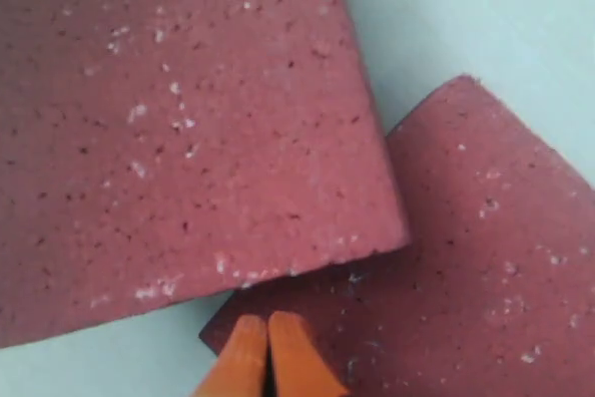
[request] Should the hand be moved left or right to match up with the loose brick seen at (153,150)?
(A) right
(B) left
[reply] (B)
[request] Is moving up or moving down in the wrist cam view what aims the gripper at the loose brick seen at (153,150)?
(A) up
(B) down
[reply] (A)
